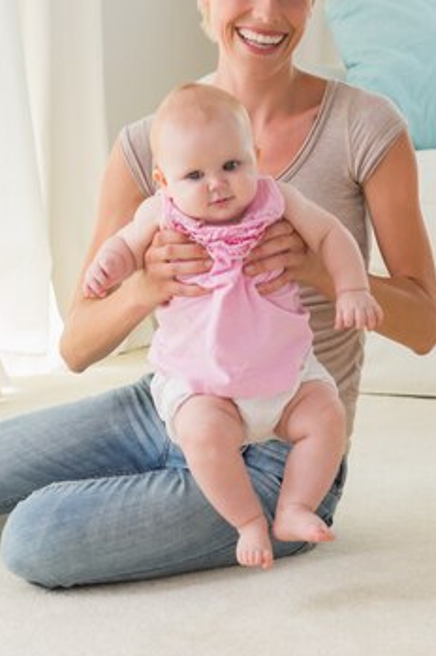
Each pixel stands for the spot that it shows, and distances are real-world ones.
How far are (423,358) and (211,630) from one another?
139 centimetres

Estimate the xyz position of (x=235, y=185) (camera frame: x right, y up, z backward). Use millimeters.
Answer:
(21, 169, -2005)

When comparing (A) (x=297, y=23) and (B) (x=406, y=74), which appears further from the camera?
(B) (x=406, y=74)

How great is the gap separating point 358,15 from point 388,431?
1.06 m

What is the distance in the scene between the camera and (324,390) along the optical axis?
2119 millimetres

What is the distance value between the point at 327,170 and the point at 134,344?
5.86ft

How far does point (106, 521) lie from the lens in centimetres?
216

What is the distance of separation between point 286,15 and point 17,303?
156 centimetres

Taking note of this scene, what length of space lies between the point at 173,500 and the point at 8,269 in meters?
1.53

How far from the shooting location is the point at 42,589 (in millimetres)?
2209

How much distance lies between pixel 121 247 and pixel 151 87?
7.40 ft

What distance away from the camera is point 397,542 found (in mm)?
2406

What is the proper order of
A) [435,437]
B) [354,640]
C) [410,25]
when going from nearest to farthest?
[354,640] < [435,437] < [410,25]

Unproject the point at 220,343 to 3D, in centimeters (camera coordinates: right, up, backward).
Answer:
(0, -2, -207)

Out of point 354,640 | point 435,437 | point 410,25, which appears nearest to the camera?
point 354,640

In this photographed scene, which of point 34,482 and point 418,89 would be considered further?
point 418,89

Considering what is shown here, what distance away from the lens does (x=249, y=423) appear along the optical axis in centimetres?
210

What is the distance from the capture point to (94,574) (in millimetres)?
2180

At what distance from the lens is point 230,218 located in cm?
206

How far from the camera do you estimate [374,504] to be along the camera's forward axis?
8.54 feet

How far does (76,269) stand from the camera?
3899mm

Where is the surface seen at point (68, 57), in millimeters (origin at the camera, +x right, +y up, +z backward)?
(-336, 608, -3786)

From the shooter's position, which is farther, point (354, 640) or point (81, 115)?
point (81, 115)
